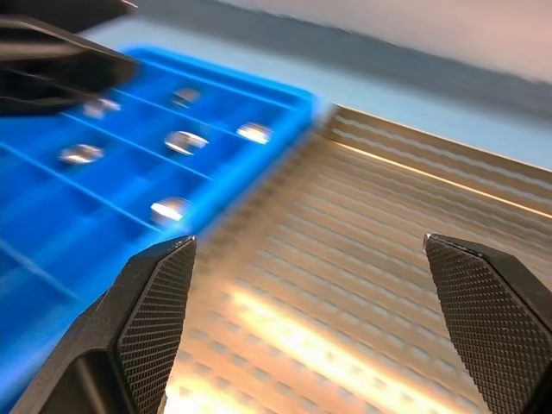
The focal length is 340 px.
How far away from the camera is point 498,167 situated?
304 mm

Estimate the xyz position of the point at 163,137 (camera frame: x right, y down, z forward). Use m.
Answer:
(-0.103, -0.066, 0.325)

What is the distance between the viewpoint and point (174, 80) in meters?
0.37

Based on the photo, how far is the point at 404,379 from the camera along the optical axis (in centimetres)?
20.7

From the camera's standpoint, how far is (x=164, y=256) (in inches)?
3.17

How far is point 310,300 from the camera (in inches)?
9.59

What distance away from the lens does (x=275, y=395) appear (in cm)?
19.7

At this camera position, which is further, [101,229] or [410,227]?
[410,227]

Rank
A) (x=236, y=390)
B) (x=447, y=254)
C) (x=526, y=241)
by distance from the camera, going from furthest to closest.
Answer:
(x=526, y=241) → (x=236, y=390) → (x=447, y=254)

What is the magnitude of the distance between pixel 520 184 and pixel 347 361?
229 mm

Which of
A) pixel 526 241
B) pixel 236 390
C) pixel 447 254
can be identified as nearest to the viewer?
pixel 447 254

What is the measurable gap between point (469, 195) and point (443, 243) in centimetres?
27.9

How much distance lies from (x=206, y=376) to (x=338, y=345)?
0.279 ft

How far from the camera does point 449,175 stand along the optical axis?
1.079 feet

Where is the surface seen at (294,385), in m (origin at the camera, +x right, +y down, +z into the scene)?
(0.014, 0.106, 0.201)

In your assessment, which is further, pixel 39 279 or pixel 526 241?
pixel 526 241

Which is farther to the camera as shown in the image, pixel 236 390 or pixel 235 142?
pixel 235 142

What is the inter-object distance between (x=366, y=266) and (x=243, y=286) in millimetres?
99

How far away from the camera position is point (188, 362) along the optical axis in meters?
0.21

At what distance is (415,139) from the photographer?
328 millimetres

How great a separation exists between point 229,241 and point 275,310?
0.07 meters

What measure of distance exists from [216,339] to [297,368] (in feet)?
0.18

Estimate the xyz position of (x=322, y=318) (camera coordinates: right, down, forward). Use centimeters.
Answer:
(3.5, 7.7, 23.4)
